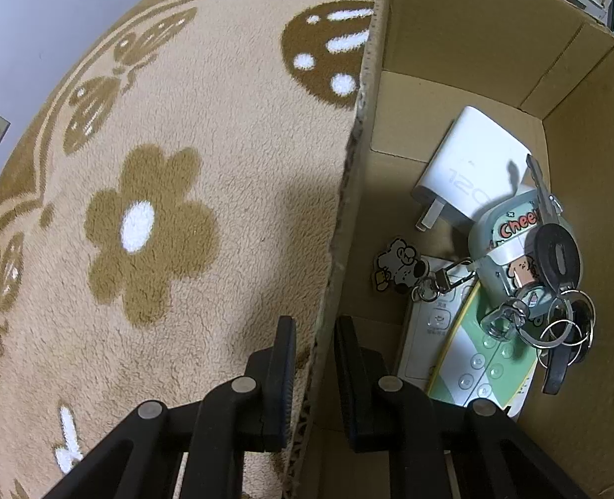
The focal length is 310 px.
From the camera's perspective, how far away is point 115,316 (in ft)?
0.57

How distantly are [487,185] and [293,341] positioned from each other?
0.406 feet

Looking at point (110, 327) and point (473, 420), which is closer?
point (473, 420)

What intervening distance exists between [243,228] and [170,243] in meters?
0.05

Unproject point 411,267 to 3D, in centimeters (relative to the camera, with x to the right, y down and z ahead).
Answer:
(5.5, 1.0, 15.5)

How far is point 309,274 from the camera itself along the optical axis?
16.6cm

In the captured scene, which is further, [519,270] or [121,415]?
[121,415]

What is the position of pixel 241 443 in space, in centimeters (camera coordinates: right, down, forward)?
(-1.6, 4.7, 6.3)

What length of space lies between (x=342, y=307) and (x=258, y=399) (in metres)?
0.09

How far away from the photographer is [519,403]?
0.430ft

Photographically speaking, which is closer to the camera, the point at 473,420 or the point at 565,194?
the point at 473,420

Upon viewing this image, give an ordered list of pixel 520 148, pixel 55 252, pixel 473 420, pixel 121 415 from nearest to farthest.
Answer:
pixel 473 420
pixel 520 148
pixel 121 415
pixel 55 252

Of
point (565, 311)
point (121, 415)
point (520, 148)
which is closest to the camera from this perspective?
point (565, 311)

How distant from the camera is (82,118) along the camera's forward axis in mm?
226

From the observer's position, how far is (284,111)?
0.19 metres

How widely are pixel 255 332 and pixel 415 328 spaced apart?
0.09 metres

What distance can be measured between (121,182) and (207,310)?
0.393 feet

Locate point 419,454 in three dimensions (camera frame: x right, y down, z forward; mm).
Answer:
(23, 43, 51)

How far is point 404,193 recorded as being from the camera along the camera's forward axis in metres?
0.17

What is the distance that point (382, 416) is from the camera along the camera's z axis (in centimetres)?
6.8

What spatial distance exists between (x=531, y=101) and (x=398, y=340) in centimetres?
19.0

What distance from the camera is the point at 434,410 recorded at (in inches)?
2.49

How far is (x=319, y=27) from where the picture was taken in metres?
0.20
